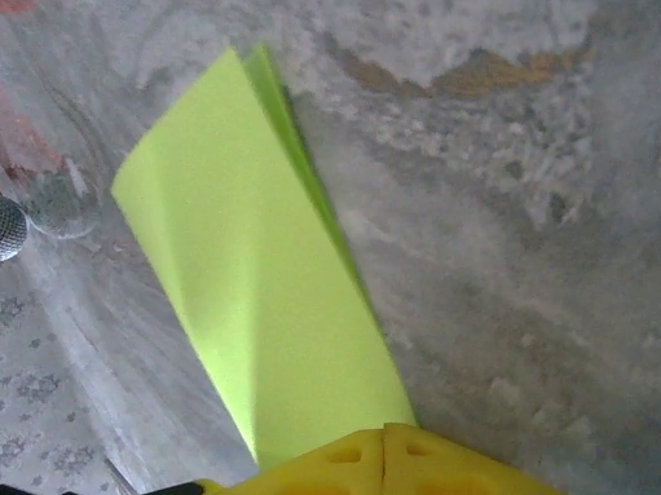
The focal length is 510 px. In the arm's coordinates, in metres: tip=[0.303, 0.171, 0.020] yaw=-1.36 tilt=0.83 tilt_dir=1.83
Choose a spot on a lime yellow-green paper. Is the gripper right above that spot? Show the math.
Lime yellow-green paper: pixel (219, 195)
Spot straight below the gripper: (412, 431)
Error right in the image ≈ -0.054 m
Error up in the image ≈ 0.036 m
Image right, in the arm's axes = (cos(yaw), sin(yaw)) = (cos(-1.36), sin(-1.36)) = (0.209, -0.978)
Image up, in the arm's axes = (-sin(yaw), cos(yaw)) = (0.978, 0.209)
Move = error right × image right + error up × image up = -0.054 × (0.209, -0.978) + 0.036 × (0.978, 0.209) = (0.024, 0.060) m
New position = tip + move = (0.303, 0.171) + (0.024, 0.060) = (0.327, 0.231) m
Length of the move = √(0.024² + 0.060²) = 0.065 m
Lined up (within 0.02 m)? 0.065 ≥ 0.02, so no
